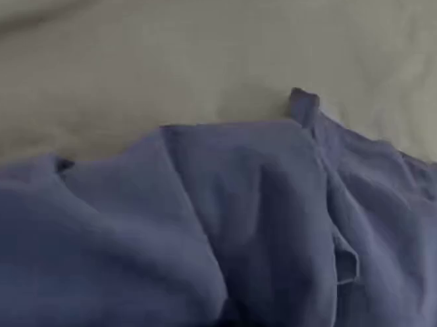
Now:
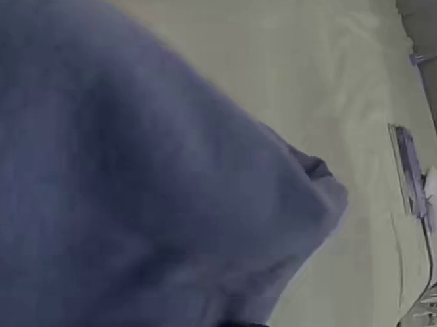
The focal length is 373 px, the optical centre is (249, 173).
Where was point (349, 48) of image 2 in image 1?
[419, 8]
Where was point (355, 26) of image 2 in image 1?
out of view
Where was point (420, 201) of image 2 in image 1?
out of view
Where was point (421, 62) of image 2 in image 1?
out of view
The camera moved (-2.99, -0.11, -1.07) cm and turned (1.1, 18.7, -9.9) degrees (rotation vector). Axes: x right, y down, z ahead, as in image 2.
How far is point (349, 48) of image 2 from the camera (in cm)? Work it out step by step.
Match in image 1: (419, 8)
Lens distortion: too large to triangulate
Depth by eye ~ 43.2 cm
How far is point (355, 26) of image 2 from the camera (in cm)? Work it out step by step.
Match in image 1: out of view, so can't triangulate
Depth by eye ~ 48.8 cm
